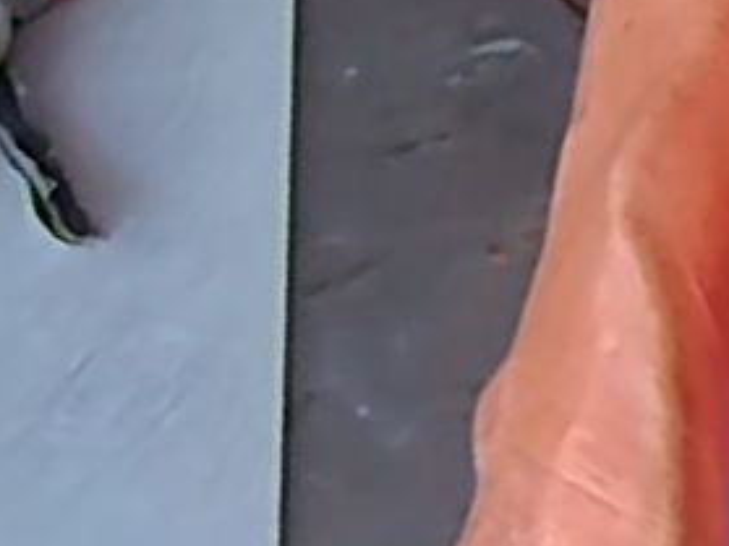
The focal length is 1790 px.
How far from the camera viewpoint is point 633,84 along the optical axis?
314 millimetres

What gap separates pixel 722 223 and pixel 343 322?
0.971ft

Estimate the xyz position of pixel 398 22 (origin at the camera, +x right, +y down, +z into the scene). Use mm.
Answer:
(14, -101, 721)

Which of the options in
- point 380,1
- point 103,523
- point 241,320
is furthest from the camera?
point 380,1

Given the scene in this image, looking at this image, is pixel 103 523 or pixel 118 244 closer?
pixel 103 523

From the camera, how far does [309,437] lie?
0.555 meters

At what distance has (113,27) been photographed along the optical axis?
2.456 feet

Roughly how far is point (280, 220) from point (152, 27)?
0.149m

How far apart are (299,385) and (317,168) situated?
11.1cm

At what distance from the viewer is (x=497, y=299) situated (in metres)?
0.588

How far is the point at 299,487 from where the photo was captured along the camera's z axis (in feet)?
1.770

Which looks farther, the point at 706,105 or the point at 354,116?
the point at 354,116

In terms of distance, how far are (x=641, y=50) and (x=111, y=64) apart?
43.8 centimetres

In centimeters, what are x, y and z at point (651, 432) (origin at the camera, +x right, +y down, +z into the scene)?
(4.8, 2.6, 29.7)

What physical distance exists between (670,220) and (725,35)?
34 millimetres

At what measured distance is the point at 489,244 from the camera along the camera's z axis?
61.0 centimetres

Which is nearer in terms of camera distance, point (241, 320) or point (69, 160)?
point (241, 320)

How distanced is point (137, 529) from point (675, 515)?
0.268 meters

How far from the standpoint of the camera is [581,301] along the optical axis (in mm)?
311

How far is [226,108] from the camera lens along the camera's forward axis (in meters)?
0.695

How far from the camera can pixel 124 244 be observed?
63.9cm

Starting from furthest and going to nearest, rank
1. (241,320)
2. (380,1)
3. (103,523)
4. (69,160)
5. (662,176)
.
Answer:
(380,1) > (69,160) > (241,320) > (103,523) > (662,176)

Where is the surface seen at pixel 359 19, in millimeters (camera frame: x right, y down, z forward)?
(-2, -103, 727)
